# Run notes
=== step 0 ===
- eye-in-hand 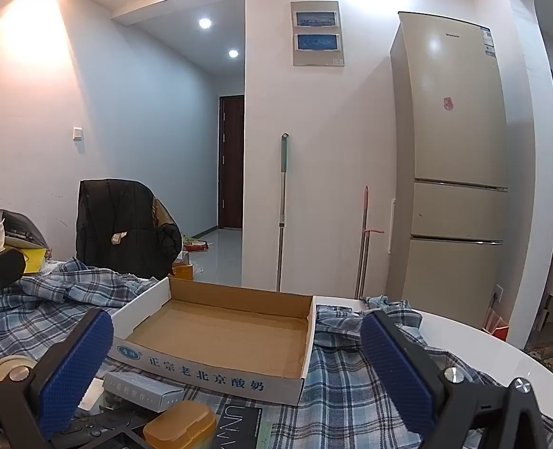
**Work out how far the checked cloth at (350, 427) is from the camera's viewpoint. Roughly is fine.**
220 mm.

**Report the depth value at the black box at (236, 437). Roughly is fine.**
181 mm.

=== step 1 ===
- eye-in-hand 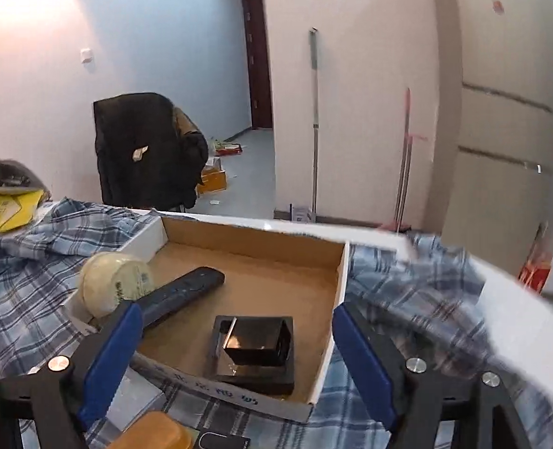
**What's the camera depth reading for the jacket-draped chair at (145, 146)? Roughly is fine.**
1384 mm.

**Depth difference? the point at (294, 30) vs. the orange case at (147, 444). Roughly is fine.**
1219 mm.

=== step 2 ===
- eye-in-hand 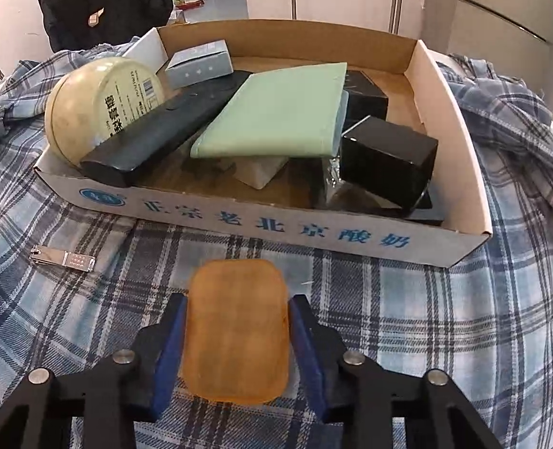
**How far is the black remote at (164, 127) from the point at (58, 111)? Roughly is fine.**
66 mm.

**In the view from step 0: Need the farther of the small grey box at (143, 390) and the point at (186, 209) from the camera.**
The point at (186, 209).

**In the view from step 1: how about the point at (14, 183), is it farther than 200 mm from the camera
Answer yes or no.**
Yes.

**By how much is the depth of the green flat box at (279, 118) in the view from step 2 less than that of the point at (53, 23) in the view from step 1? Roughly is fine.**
1004 mm.

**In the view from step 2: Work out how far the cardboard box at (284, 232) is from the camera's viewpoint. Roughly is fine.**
132 mm.

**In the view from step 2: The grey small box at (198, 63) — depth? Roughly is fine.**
177 mm.

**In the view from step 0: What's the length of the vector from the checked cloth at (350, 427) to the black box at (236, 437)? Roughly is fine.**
111 mm.

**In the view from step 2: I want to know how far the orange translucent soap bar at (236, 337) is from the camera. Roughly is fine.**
104 mm.

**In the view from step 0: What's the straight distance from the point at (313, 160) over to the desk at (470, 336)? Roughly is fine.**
1479 mm.

